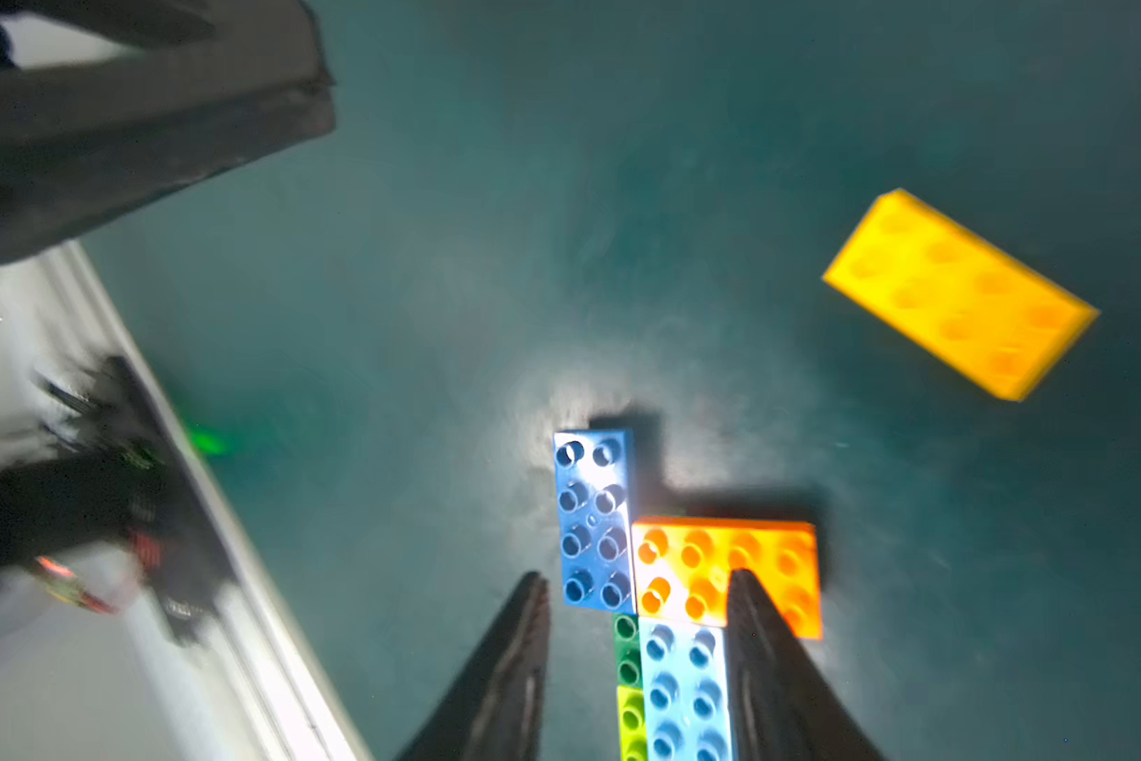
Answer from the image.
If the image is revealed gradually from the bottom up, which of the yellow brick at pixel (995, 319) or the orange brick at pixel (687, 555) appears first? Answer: the orange brick
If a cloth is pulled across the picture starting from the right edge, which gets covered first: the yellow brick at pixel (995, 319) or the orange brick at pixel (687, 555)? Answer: the yellow brick
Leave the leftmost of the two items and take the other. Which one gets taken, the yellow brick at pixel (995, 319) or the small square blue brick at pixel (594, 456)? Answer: the yellow brick
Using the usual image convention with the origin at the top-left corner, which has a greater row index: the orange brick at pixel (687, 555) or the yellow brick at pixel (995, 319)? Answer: the orange brick
